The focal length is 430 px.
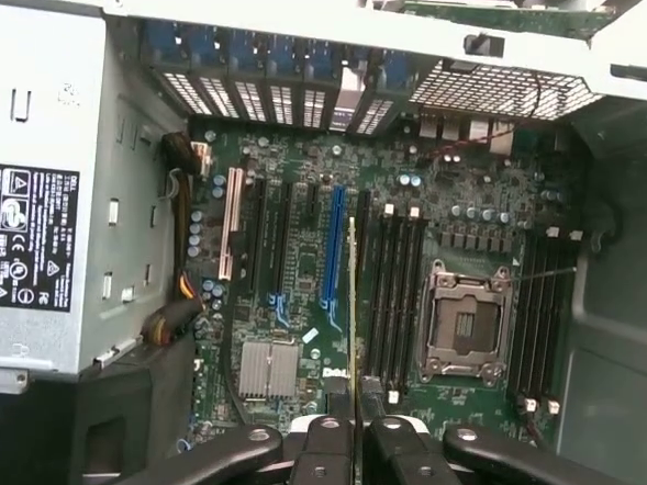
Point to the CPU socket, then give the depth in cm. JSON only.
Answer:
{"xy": [464, 320], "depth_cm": 35.7}

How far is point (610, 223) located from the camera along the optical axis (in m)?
0.333

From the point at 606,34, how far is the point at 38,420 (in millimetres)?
417

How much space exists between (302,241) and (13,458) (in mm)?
223

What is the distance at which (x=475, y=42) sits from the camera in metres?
0.203

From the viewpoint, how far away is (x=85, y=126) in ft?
0.657

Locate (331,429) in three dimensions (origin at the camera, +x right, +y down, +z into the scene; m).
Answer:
(0.002, 0.046, 0.105)

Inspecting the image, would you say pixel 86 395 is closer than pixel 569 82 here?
Yes

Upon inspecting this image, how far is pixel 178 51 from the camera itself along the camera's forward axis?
23.3cm

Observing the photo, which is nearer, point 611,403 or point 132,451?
point 132,451

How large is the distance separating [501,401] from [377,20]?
31.6 cm

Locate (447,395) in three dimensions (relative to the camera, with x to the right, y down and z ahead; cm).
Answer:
(10.5, 13.0, 36.0)

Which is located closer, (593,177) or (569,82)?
(569,82)

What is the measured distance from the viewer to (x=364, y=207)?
348mm

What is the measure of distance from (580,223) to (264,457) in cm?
36.4

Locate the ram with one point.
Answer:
(352, 305)

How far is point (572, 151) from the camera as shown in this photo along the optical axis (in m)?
0.362

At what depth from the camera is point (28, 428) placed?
0.651ft

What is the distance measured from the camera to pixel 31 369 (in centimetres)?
20.0
